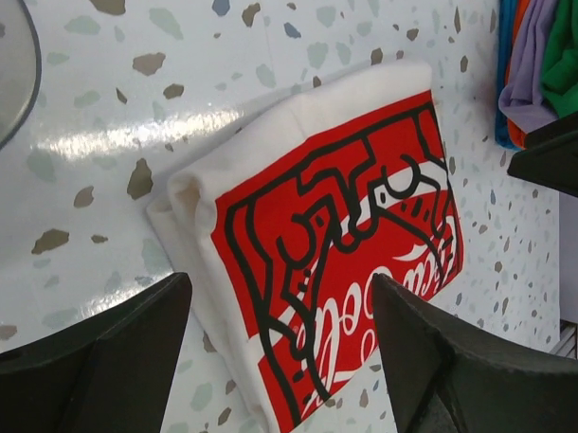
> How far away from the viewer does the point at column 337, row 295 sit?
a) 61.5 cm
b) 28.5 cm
b
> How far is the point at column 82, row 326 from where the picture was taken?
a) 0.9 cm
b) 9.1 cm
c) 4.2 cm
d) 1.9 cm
b
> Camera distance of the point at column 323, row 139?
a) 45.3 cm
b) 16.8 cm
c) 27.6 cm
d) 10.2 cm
c
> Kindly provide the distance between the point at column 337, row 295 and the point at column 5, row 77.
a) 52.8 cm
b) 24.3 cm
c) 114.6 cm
b
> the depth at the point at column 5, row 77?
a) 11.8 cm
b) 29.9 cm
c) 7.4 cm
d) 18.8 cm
d
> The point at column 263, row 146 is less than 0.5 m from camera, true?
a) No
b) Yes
b
